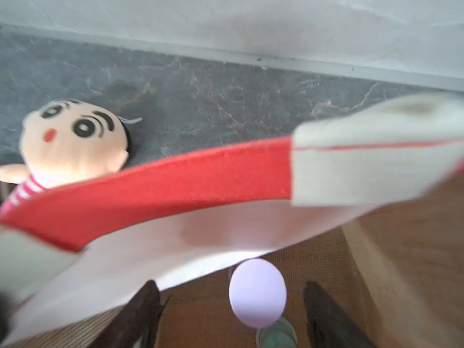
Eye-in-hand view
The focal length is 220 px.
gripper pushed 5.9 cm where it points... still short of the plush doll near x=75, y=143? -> yep
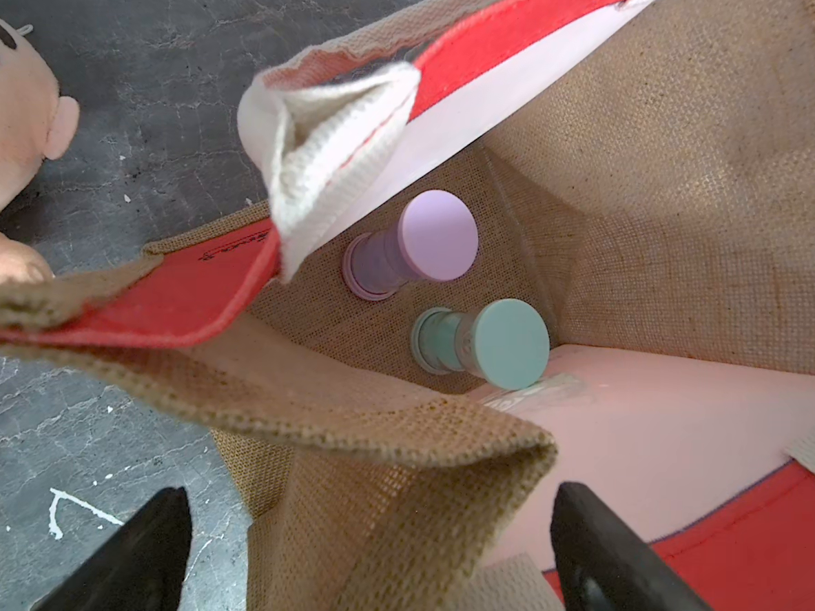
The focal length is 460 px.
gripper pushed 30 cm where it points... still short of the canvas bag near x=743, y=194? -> nope
